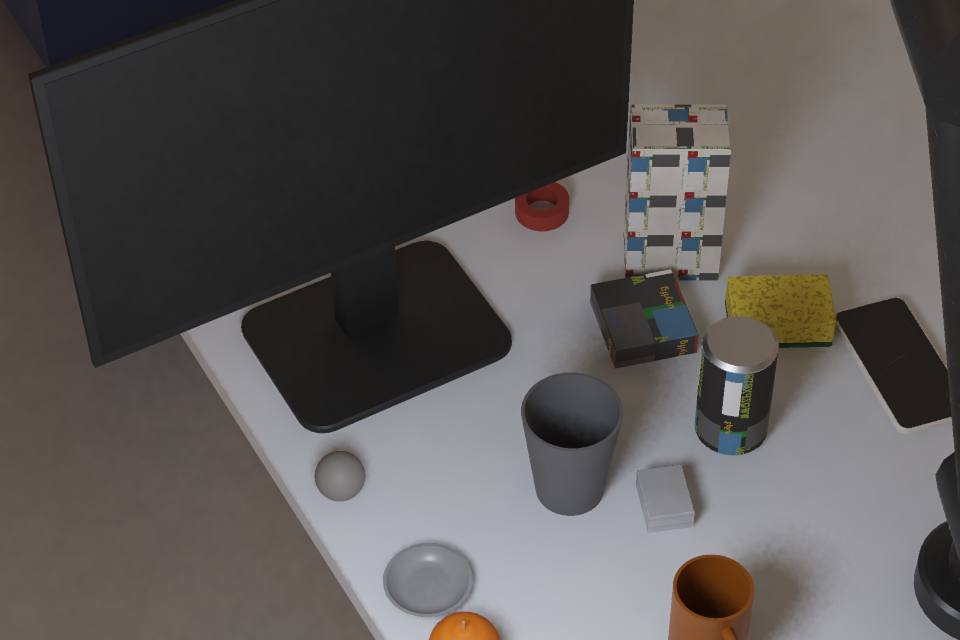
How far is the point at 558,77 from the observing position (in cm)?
193.5

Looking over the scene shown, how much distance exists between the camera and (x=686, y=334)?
201.9cm

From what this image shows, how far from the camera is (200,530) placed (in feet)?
8.749

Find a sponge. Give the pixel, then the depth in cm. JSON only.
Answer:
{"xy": [786, 306], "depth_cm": 202.8}

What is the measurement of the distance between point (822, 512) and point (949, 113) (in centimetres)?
62.7

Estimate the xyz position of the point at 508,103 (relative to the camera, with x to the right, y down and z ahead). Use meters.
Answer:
(0.025, -0.192, 1.924)

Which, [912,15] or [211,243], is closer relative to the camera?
[912,15]

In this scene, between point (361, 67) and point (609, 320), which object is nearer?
point (361, 67)

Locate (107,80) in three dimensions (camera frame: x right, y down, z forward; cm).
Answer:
(-28.7, -18.4, 167.4)

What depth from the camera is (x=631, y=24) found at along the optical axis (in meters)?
1.937

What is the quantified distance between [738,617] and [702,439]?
0.250 m

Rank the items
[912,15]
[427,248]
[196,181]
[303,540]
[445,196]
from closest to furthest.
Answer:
1. [912,15]
2. [196,181]
3. [445,196]
4. [427,248]
5. [303,540]

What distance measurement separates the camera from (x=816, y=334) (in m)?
2.028

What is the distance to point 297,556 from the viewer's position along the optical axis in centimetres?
263.9

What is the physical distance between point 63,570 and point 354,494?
0.833 metres

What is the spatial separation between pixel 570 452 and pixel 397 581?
188 millimetres

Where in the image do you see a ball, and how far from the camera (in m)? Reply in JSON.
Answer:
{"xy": [339, 476], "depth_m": 1.897}

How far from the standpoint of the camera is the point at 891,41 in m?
2.331

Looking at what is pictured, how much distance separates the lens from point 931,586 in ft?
5.962
